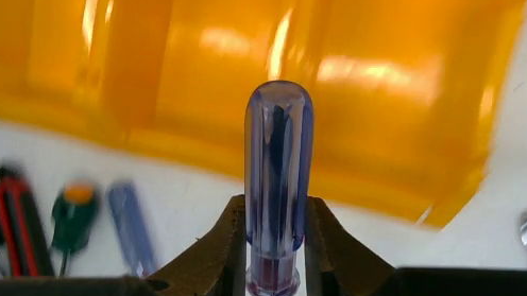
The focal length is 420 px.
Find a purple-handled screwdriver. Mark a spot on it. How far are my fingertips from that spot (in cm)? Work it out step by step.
Where the fingertips would meet: at (274, 208), depth ≈ 14.9 cm
Purple-handled screwdriver: at (277, 173), depth ≈ 11.1 cm
Ahead = object depth − fingertip depth = 11.1 − 14.9 = -3.8 cm
Right of the fingertips ≈ 0.1 cm
Down from the fingertips ≈ -1.5 cm
Distance = √(ahead² + right² + down²) = √((-3.8)² + 0.1² + (-1.5)²) = 4.1 cm
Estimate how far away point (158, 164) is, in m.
0.34
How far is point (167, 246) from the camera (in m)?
0.35
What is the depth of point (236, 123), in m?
0.32
